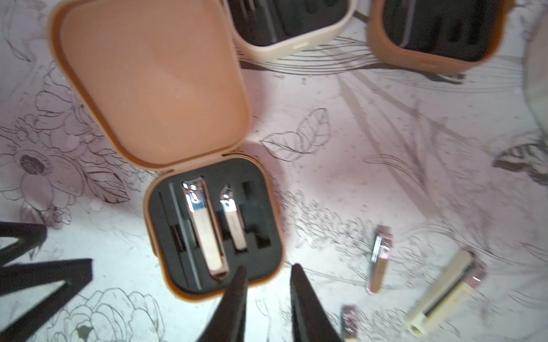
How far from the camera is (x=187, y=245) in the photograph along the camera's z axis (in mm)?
163

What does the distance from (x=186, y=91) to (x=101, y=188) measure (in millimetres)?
123

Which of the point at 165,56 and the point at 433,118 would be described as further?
the point at 433,118

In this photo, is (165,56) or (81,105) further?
(81,105)

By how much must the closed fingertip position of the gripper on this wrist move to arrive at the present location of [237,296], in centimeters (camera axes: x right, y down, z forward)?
(-1.3, -0.5, -2.2)

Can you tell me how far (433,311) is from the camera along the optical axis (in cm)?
17.4

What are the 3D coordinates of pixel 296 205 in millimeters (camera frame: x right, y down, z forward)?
(25, 34, 178)

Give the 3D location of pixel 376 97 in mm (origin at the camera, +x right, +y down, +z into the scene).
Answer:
(98, -59, 176)

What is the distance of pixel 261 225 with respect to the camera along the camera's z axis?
16.8cm

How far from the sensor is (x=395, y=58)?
16.5 centimetres

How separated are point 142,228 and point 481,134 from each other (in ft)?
1.069

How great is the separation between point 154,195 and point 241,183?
73 mm

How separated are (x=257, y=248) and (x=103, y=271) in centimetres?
14.7

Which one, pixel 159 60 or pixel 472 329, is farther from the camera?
pixel 472 329

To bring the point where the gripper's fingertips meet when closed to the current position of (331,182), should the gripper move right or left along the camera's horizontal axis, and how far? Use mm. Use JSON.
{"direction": "right", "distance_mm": 56}

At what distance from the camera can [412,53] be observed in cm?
15.7

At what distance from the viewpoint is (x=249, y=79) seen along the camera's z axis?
17.4cm

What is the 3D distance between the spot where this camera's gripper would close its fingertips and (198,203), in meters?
0.091

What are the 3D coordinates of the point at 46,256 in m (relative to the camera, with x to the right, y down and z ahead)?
(-0.208, 0.078, 0.178)

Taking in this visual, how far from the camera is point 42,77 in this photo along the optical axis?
0.570 feet

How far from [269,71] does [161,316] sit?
236mm

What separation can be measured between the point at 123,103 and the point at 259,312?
201 millimetres

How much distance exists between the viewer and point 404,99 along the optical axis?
6.97 inches

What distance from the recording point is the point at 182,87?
140mm

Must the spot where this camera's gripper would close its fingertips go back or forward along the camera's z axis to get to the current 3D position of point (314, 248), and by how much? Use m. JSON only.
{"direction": "forward", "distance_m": 0.084}
